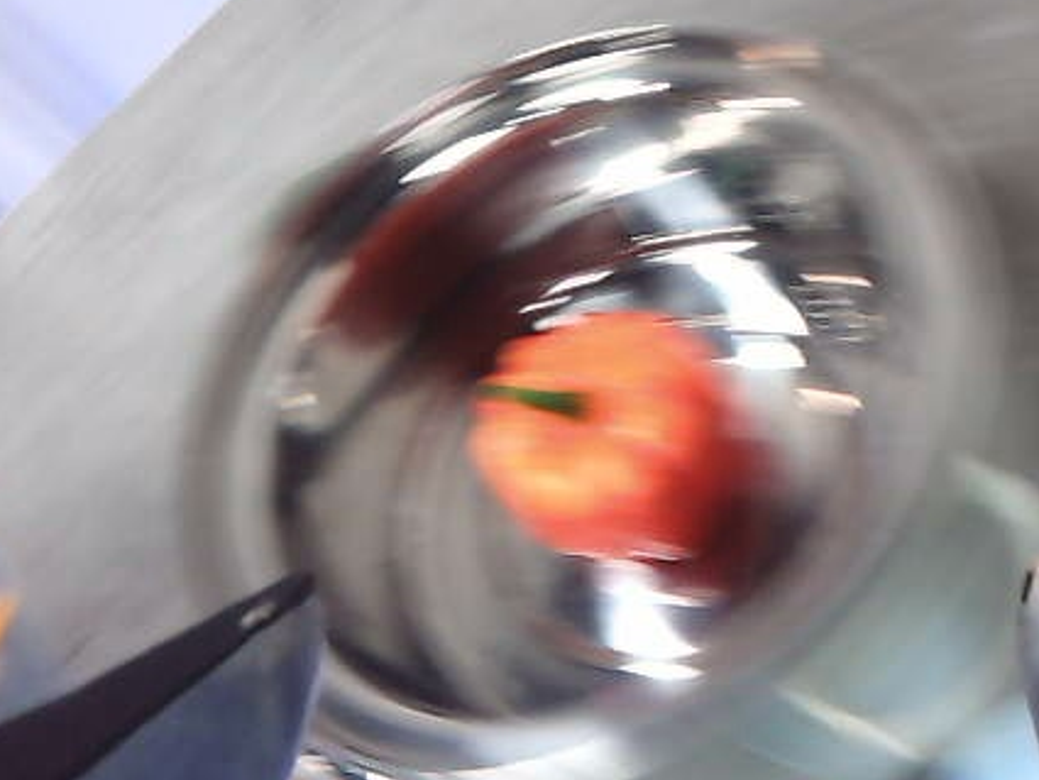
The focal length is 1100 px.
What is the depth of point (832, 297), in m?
0.370
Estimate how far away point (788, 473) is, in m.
0.381
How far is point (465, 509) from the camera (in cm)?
37.6
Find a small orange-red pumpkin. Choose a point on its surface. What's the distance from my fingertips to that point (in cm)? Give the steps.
Where the fingertips would meet: at (671, 600), depth ≈ 13.4 cm
Small orange-red pumpkin: at (607, 429), depth ≈ 31.5 cm
Forward = object depth - fingertip depth = 31.5 - 13.4 = 18.1 cm
Right of the fingertips ≈ -1.8 cm
Down from the fingertips ≈ -1.4 cm
Total distance = √(forward² + right² + down²) = √(18.1² + (-1.8)² + (-1.4)²) = 18.2 cm
